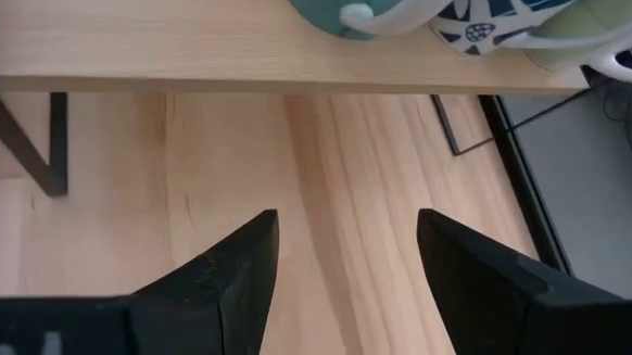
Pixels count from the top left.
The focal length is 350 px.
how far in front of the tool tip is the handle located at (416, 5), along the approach 5.0 cm
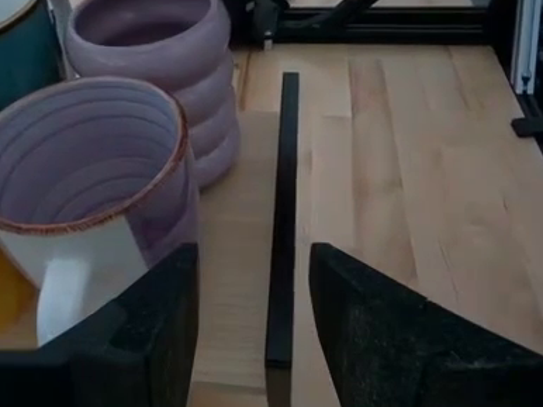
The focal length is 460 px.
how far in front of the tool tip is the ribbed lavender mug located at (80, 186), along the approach 11.6 cm
